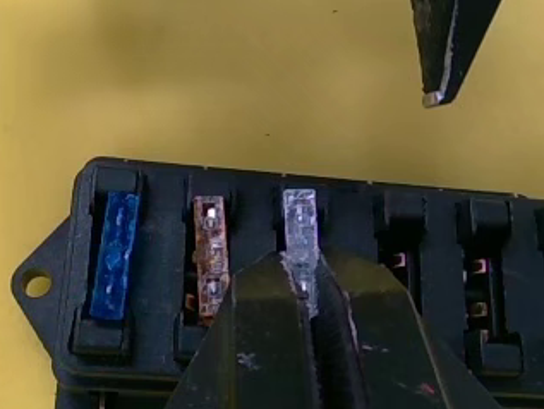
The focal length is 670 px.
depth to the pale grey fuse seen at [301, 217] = 10.7 centimetres.
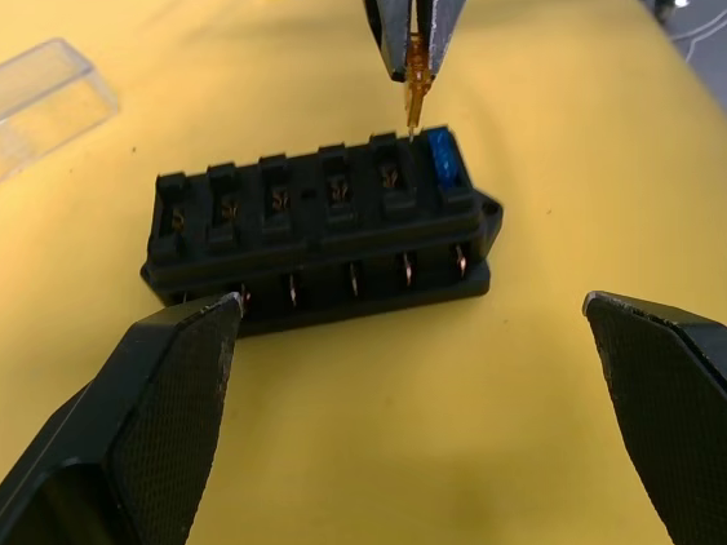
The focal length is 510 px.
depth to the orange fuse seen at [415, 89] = 12.7 centimetres.
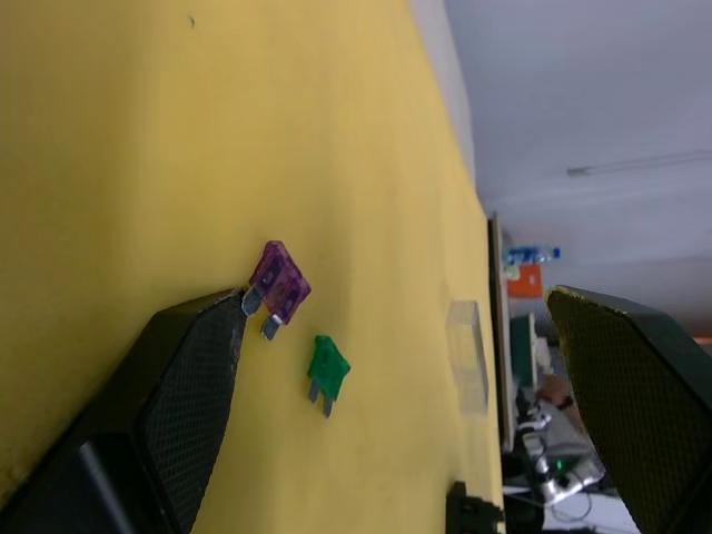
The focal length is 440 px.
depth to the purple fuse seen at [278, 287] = 11.1 centimetres.
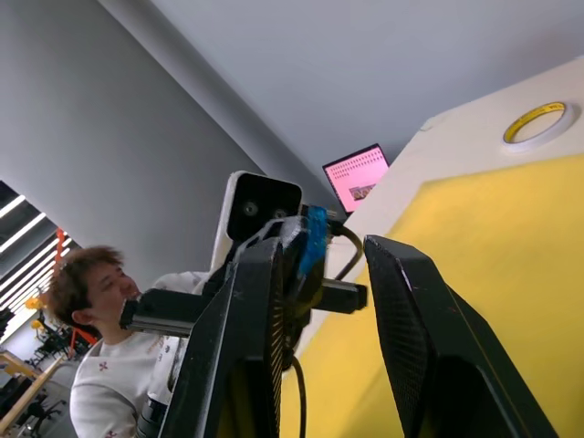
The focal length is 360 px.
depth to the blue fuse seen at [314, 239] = 9.9 centimetres.
